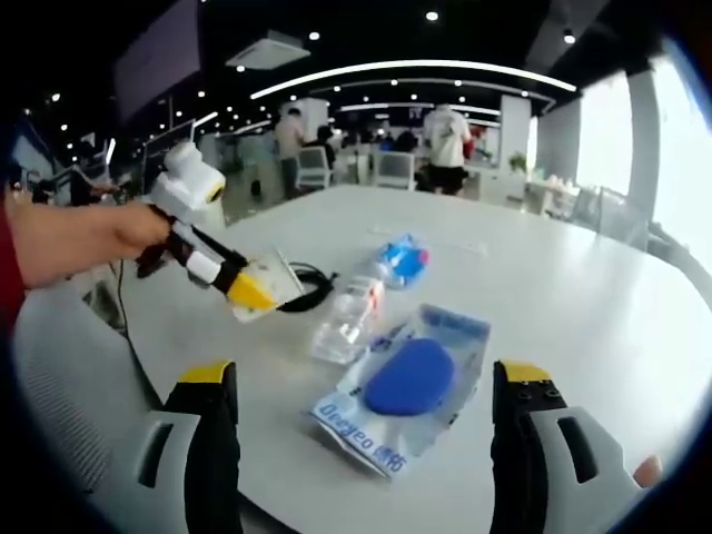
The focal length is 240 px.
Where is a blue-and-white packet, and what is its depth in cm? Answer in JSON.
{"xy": [386, 442], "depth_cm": 15.5}
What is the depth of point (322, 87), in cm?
442.2
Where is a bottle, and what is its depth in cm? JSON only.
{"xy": [342, 336], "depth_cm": 25.1}
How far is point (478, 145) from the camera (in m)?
4.458
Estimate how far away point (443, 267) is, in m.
0.444
